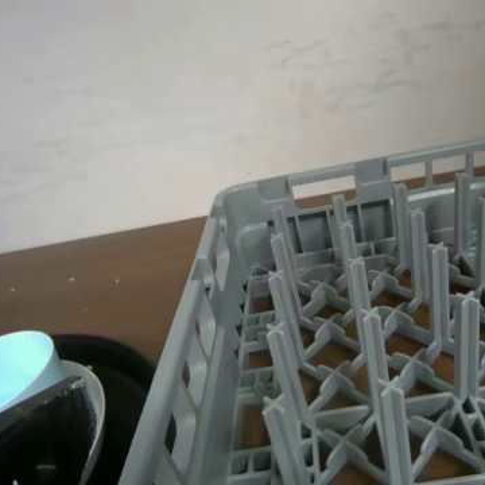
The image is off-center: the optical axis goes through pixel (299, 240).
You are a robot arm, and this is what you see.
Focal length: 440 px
Find the displacement vector from the gripper fingertips to the blue cup, in centimetres, with components along the camera axes, x right, y down, z forward.
(-19.0, 4.7, 19.1)
